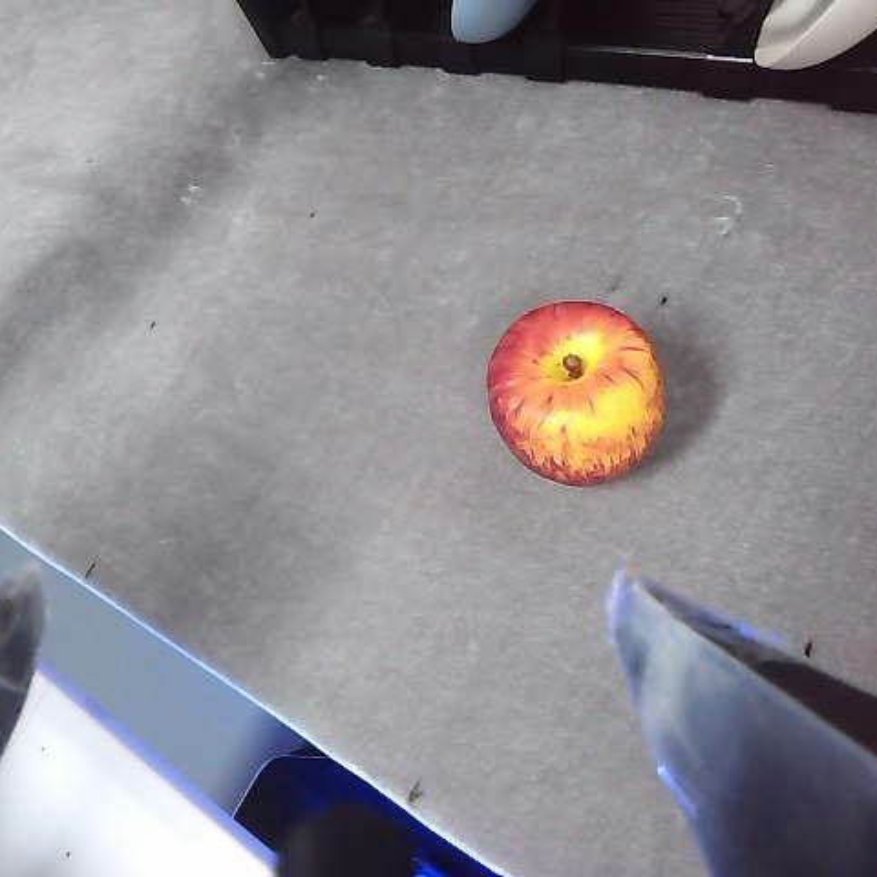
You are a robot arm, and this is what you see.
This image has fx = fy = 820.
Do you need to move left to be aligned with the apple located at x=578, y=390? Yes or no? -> No
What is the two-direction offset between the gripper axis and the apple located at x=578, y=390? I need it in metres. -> right: 0.095 / down: 0.026
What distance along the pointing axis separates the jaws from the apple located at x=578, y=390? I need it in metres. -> 0.187
